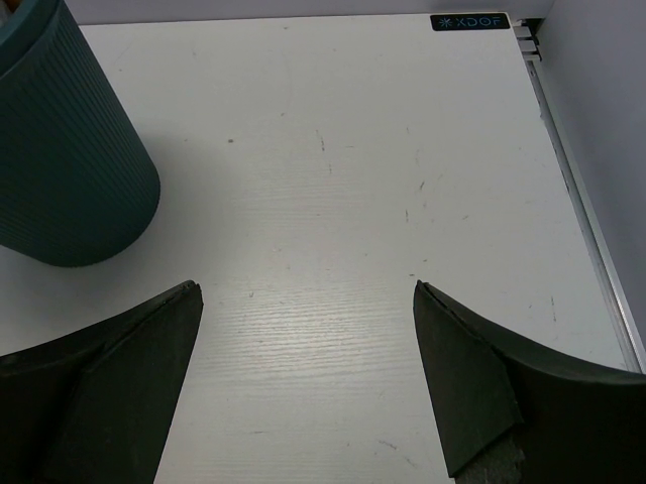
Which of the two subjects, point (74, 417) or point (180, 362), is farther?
point (180, 362)

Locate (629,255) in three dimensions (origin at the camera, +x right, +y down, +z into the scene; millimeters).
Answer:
(330, 8, 421)

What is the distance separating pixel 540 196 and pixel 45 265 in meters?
0.546

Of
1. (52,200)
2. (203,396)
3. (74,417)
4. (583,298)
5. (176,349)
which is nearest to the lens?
(74,417)

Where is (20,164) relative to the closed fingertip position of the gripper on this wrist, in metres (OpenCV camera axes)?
(-0.196, -0.072, 0.112)

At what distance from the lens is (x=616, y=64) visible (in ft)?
1.459

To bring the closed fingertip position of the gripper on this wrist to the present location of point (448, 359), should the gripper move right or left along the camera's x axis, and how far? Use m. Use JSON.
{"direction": "right", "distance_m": 0.041}

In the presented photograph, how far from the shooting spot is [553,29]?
0.555m

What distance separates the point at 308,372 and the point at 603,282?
0.325m

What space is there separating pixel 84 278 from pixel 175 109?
235mm

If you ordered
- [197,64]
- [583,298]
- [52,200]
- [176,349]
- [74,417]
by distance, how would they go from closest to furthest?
[74,417], [176,349], [52,200], [583,298], [197,64]

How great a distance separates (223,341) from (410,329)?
18.1cm

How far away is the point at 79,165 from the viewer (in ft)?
0.973

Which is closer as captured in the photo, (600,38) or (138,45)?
(600,38)

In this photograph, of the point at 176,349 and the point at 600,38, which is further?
the point at 600,38

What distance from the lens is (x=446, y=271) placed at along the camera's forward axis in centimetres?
40.7

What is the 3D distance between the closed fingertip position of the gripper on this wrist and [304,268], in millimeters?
262

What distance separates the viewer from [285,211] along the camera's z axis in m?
0.438

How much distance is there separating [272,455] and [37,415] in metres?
0.317

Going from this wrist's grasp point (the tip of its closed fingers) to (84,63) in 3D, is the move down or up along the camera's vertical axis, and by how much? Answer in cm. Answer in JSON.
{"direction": "up", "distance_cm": 14.4}

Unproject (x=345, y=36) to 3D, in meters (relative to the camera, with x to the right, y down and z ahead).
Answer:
(0.031, -0.294, 0.546)

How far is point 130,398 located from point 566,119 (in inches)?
23.42

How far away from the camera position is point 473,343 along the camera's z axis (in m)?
0.092

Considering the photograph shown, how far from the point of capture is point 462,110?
49.3 cm

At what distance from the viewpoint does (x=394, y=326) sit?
38.6 centimetres

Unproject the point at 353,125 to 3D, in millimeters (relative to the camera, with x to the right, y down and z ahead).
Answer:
(37, -151, 485)

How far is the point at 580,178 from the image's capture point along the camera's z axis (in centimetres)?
47.4
